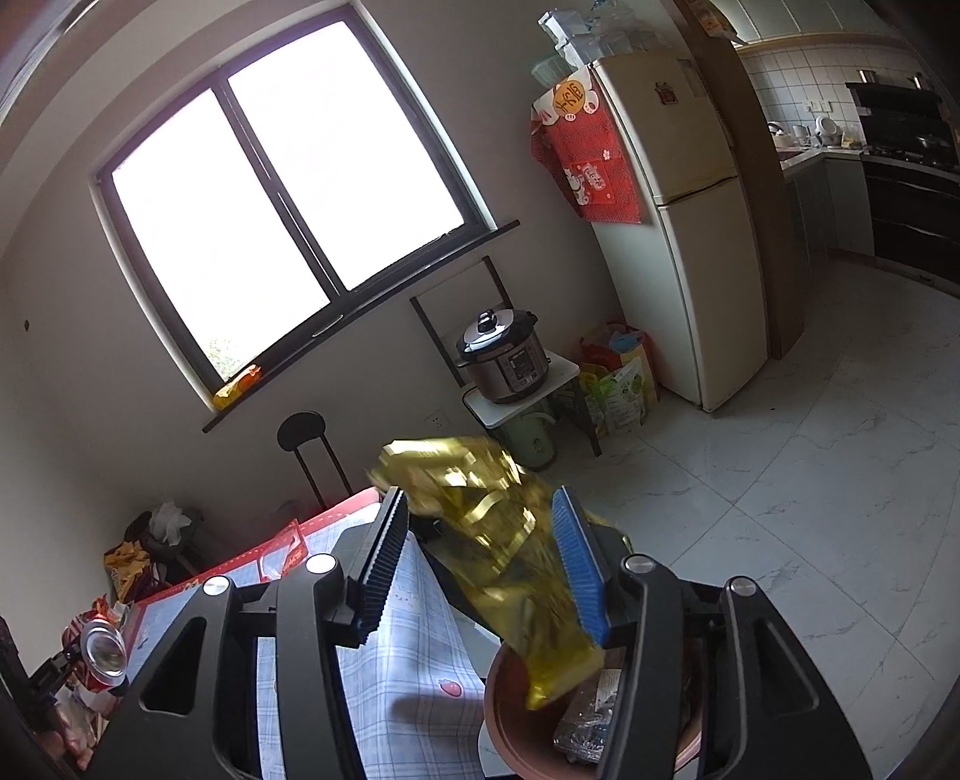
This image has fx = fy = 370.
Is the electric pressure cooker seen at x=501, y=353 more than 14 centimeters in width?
Yep.
